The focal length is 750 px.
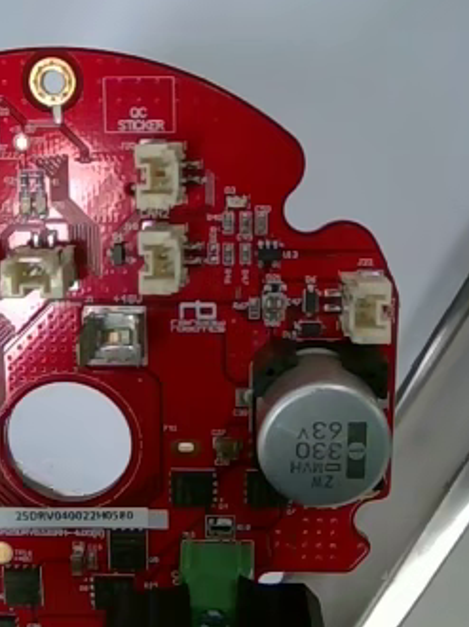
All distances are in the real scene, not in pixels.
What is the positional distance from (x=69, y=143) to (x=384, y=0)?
11.6cm

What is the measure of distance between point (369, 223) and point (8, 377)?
0.379 ft

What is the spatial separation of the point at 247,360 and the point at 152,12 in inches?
4.13

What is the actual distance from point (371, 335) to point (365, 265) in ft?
0.033

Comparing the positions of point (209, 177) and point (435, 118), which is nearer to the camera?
point (209, 177)

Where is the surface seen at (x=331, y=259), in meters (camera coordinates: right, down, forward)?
(0.014, -0.008, 0.106)

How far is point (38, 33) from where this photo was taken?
172 millimetres

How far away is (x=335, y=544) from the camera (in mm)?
119

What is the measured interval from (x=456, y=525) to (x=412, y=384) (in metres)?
0.037

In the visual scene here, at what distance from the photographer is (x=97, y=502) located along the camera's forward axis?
11.3 cm

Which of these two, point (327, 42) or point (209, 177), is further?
point (327, 42)

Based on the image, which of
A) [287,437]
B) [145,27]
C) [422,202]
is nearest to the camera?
[287,437]

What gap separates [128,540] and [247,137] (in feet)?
0.205

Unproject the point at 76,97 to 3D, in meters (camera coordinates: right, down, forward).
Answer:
(-0.021, -0.029, 0.097)

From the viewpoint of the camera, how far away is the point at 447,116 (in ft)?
0.626

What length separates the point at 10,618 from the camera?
11.7cm

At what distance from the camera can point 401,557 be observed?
189mm

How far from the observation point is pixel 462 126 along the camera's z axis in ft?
0.631

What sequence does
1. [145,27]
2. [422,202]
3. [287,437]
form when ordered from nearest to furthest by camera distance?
1. [287,437]
2. [145,27]
3. [422,202]

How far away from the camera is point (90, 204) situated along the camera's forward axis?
0.333 ft

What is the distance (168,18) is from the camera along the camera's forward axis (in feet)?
0.575

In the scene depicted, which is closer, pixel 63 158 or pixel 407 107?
pixel 63 158

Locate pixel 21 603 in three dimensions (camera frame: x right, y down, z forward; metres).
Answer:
(-0.033, 0.044, 0.117)
